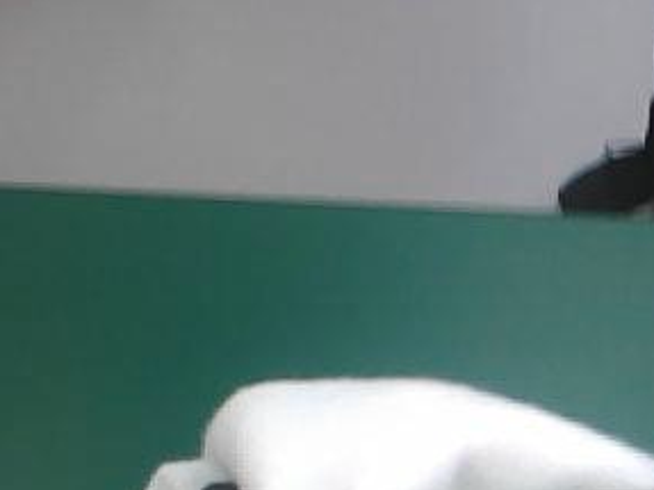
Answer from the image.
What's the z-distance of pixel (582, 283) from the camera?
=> 66.0 centimeters, roughly.
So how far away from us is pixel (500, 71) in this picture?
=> Around 192.0 centimeters.
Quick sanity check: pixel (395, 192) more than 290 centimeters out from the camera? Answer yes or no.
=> no
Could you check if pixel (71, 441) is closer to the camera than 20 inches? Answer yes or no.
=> no
